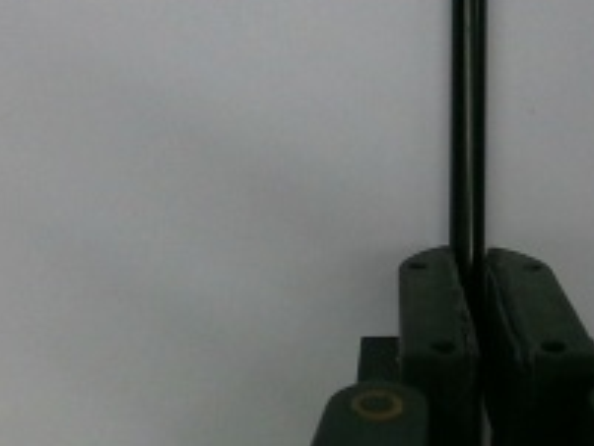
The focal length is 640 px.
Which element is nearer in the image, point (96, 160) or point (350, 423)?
point (350, 423)

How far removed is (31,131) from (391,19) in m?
0.07

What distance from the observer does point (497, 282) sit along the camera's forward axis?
85 millimetres

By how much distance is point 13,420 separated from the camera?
0.401ft

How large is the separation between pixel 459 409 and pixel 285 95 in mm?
64

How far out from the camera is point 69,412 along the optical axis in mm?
120

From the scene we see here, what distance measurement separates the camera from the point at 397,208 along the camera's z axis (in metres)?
0.11

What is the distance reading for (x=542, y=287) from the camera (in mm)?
82

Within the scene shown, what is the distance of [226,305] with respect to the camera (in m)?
0.12

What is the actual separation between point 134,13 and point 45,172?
0.105ft

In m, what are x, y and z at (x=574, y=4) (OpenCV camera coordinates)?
(0.048, -0.038, 0.106)

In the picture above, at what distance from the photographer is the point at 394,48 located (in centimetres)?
11.2

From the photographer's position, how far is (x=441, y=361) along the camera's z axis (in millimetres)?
73

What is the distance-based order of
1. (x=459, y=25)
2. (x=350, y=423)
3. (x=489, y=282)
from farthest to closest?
(x=459, y=25), (x=489, y=282), (x=350, y=423)

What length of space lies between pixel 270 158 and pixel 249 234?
0.01 m

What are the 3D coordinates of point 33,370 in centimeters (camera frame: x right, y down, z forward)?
(-4.6, 2.7, 12.2)

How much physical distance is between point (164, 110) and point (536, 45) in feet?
0.21

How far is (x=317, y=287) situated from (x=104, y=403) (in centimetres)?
4.3

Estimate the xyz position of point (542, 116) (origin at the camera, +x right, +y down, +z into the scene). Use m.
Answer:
(0.042, -0.019, 0.106)

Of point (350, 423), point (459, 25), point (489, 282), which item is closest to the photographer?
point (350, 423)

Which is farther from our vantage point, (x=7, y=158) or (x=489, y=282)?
(x=7, y=158)

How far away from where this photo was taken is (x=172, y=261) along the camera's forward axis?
11.8 cm

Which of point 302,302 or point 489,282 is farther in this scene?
point 302,302
